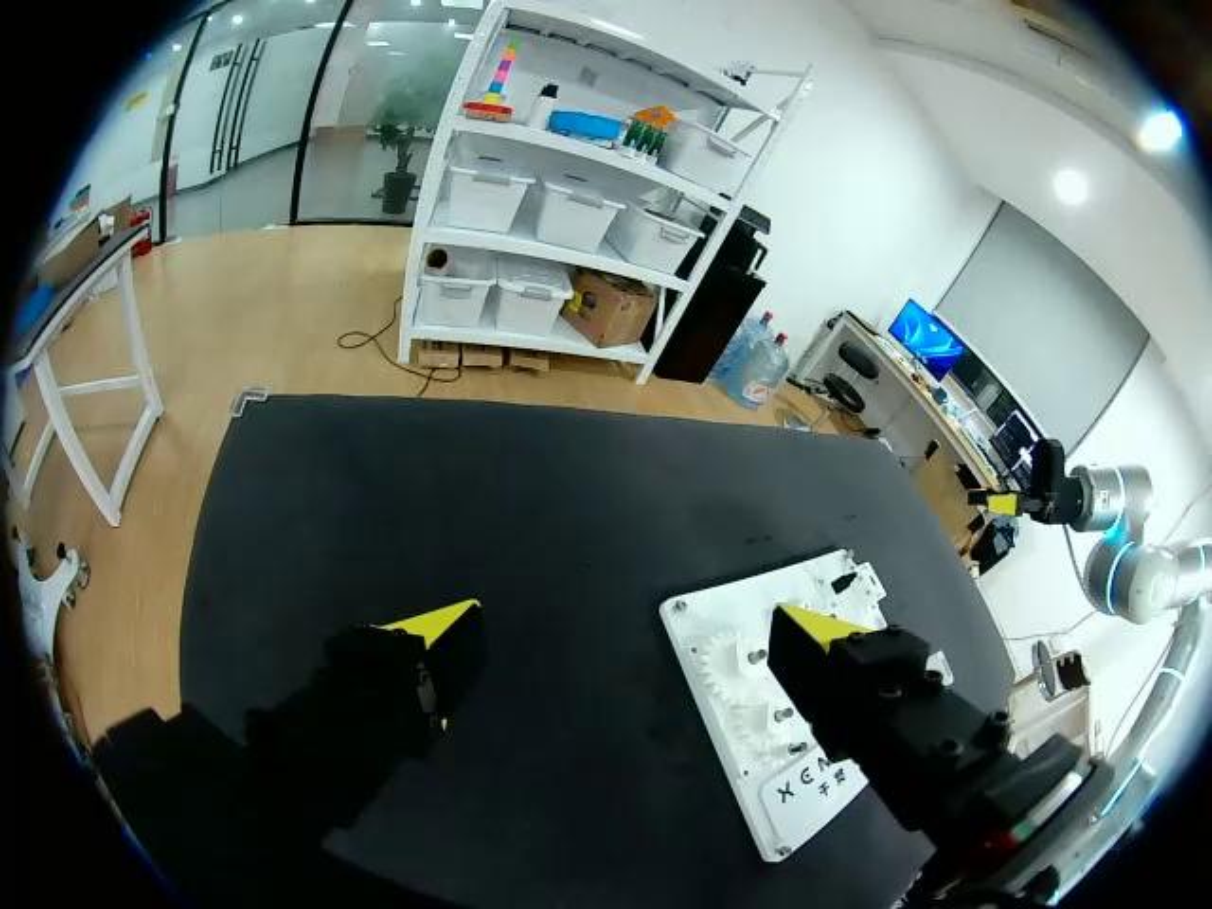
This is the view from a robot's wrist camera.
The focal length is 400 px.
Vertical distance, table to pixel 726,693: 1.7cm
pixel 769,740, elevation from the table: 2.6cm
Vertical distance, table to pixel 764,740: 2.3cm
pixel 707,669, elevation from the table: 1.6cm
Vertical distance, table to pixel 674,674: 0.0cm
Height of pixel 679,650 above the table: 0.0cm
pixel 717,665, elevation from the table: 2.1cm
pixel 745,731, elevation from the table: 1.6cm
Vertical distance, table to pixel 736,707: 1.5cm
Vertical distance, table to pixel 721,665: 2.3cm
